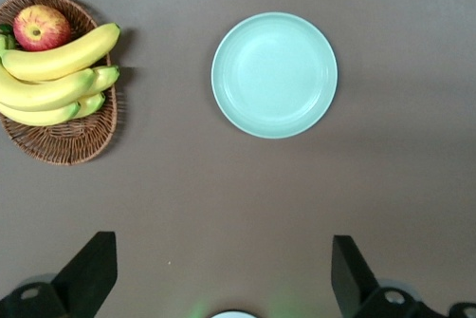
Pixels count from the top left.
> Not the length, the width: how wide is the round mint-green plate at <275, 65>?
19.8 cm
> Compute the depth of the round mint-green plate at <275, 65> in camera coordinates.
59.5 cm
